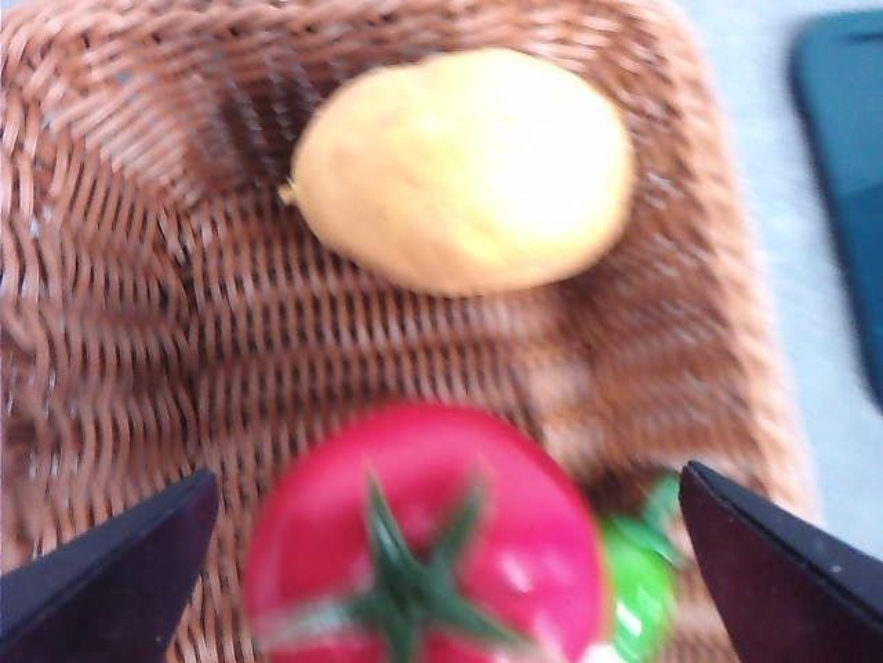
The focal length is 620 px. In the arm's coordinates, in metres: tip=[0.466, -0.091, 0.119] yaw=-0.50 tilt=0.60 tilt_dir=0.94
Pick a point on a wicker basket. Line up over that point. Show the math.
Wicker basket: at (185, 332)
Where the gripper would land: (452, 483)
Offset right in the picture ≈ -0.082 m
Offset up in the picture ≈ 0.050 m
Picture right, in the arm's axes = (cos(yaw), sin(yaw)) = (cos(-0.50), sin(-0.50)) = (0.878, -0.479)
Picture up, in the arm's axes = (-sin(yaw), cos(yaw)) = (0.479, 0.878)
Move = offset right × picture right + offset up × picture up = -0.082 × (0.878, -0.479) + 0.050 × (0.479, 0.878) = (-0.048, 0.083) m
Goal = tip + move = (0.466, -0.091) + (-0.048, 0.083) = (0.418, -0.008) m
Length of the move = √((-0.048)² + 0.083²) = 0.096 m
Lined up to begin with (within 0.02 m)? 0.096 ≥ 0.02, so no
